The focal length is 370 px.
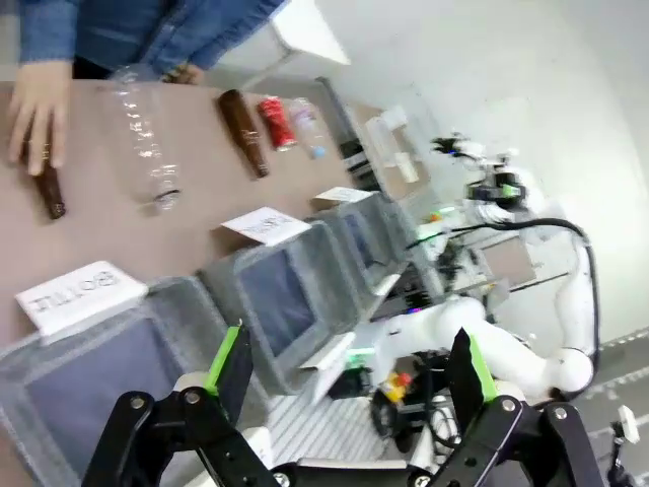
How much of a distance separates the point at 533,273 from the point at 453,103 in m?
1.70

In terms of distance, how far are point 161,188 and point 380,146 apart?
5.696ft

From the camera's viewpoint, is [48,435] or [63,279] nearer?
[48,435]

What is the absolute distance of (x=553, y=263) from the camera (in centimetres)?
293.7

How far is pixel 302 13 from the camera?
142.7 cm

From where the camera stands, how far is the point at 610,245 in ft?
8.88

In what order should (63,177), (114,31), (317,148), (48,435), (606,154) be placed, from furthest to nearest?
(606,154)
(317,148)
(114,31)
(63,177)
(48,435)

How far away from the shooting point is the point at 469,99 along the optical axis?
9.926 ft

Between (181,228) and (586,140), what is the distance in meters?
3.38

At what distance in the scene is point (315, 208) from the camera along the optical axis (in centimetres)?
90.5

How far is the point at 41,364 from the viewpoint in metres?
0.30

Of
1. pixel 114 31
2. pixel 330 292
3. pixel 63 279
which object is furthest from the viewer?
pixel 330 292

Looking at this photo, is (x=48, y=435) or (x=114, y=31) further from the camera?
(x=114, y=31)

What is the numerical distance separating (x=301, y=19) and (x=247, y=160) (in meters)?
1.05

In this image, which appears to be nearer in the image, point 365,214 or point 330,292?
point 330,292

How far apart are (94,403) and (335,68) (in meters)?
3.78

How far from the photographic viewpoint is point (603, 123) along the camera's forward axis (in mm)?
2420

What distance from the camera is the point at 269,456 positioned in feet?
1.38

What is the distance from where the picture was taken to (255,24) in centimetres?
67.1

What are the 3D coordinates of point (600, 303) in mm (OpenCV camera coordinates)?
(2766, 550, 2926)

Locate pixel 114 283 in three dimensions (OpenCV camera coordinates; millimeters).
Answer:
(-237, 39, 367)

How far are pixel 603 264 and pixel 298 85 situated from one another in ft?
11.03

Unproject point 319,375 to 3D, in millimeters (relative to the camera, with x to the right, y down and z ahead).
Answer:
(-8, 210, 584)
